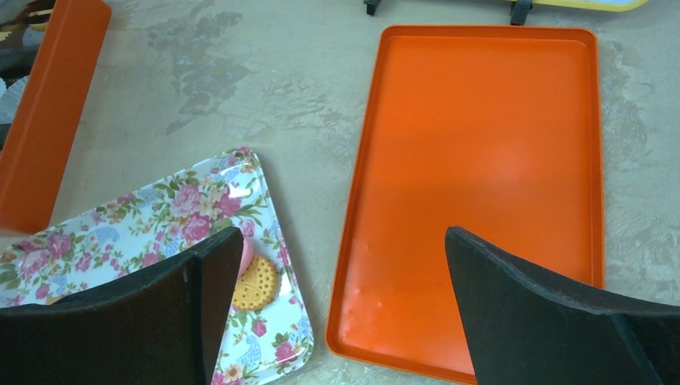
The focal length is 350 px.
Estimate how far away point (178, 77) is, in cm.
40.7
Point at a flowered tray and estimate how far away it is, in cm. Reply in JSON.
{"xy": [123, 236], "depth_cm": 35.0}
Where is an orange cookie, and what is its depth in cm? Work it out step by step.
Position in the image: (258, 281)
Opposite edges: (241, 308), (272, 265)
Size in the image = √((272 - 241)² + (308 - 265)²) = 53 px
True size ≈ 4.5 cm
Distance = focal length · true size / size in the image = 350 · 4.5 / 53 = 29.7 cm
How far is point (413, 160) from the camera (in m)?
0.323
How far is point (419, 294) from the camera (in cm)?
28.7
